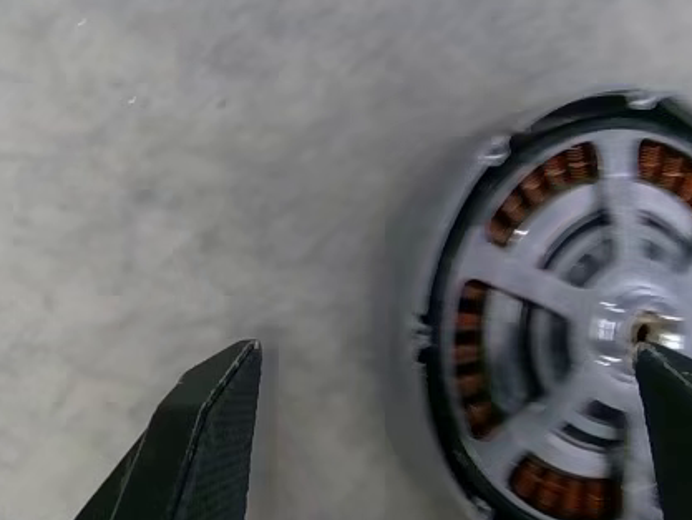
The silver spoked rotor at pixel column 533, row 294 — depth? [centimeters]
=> 10.0 cm
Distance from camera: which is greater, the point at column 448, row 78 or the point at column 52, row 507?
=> the point at column 448, row 78
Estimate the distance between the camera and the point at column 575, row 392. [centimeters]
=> 10.1 cm
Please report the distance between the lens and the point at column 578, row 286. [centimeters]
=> 10.1 cm
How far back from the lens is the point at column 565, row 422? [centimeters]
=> 10.1 cm
